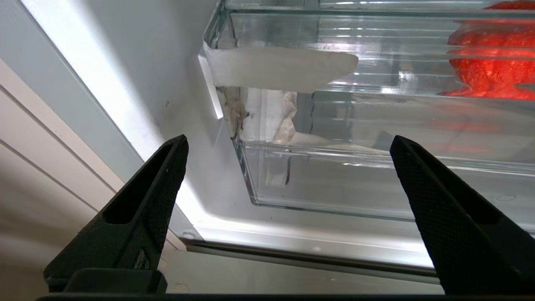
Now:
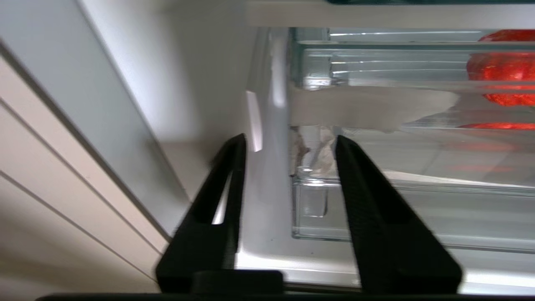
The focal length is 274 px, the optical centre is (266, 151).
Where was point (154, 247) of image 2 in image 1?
hidden
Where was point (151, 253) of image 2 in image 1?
hidden
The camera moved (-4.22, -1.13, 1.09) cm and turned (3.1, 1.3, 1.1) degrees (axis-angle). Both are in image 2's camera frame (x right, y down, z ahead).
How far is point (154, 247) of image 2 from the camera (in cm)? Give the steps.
Match in image 1: hidden, so can't triangulate
Depth ≈ 28.0 cm
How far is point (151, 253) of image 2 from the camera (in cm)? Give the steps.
Match in image 1: hidden, so can't triangulate
Depth ≈ 29.5 cm
